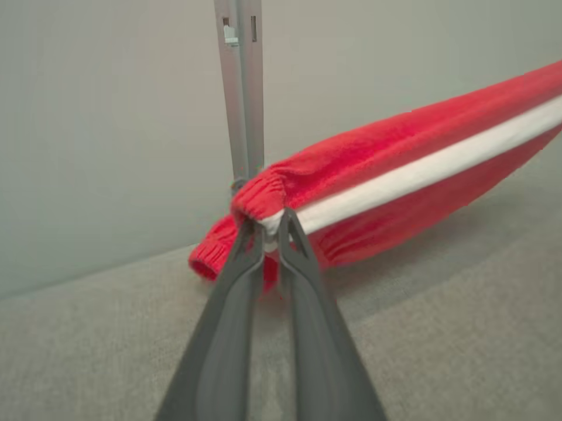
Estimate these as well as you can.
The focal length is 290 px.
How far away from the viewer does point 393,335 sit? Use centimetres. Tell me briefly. From where the picture was taken, point 393,335 is about 18.3cm away.
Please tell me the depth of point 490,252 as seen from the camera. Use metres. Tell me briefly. The range from the camera to point 490,252 is 0.249m.
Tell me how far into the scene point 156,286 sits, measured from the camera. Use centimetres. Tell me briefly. Along the camera's viewing axis, point 156,286 is 22.6cm out.
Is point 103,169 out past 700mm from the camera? No
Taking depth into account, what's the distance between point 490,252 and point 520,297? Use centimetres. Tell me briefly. Point 490,252 and point 520,297 are 4.9cm apart.
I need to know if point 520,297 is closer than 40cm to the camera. Yes
